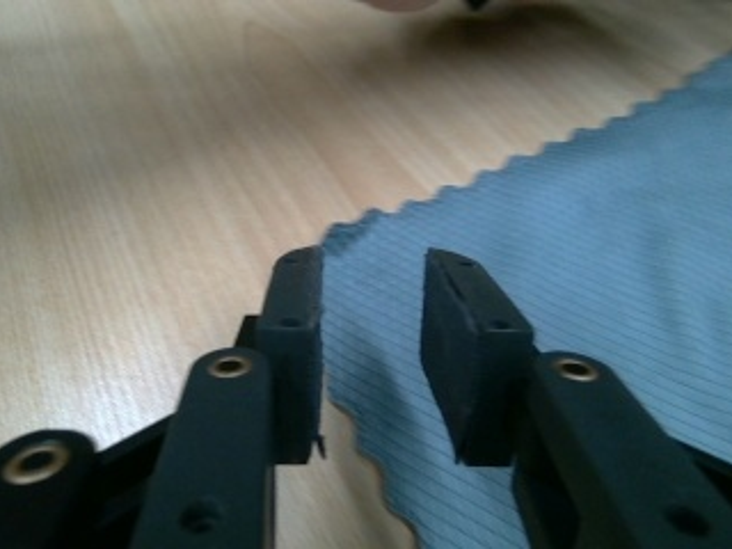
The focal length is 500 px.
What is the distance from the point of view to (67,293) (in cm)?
13.4

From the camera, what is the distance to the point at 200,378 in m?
0.065

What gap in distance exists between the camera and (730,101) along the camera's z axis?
18.5 centimetres

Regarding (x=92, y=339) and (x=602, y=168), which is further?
(x=602, y=168)

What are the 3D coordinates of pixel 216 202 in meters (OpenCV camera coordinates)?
(-0.047, -0.023, 0.153)

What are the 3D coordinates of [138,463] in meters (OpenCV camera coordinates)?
(-0.030, 0.025, 0.063)

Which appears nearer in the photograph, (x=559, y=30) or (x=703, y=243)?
(x=703, y=243)

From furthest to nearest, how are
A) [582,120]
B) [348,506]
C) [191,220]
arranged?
[582,120] → [191,220] → [348,506]

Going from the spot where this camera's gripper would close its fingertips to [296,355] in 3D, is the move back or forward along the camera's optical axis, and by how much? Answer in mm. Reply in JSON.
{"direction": "back", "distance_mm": 40}

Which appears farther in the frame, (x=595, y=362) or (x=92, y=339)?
(x=92, y=339)

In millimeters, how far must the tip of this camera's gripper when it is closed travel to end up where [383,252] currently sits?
35

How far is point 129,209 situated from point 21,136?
0.190 feet

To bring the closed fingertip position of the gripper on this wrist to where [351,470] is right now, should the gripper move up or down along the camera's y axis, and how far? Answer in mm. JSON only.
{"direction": "down", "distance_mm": 38}

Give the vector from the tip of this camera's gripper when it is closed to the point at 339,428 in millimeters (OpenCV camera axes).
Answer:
(-8, 30, 4)

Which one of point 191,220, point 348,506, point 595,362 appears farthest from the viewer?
point 191,220

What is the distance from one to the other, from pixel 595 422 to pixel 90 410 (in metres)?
0.111

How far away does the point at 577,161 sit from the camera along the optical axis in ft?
0.548

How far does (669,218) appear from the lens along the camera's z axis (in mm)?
155

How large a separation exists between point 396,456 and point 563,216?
0.291ft

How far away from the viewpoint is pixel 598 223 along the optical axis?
0.503 ft

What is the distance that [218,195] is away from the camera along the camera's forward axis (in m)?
0.155

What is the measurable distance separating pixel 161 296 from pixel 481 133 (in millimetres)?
117

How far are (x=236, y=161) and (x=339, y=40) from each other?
7.6 cm

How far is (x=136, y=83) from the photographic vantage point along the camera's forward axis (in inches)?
7.25

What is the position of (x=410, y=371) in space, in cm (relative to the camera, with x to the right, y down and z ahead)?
(1.1, 2.4, 12.5)

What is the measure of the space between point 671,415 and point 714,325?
0.100ft

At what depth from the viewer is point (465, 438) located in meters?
0.079
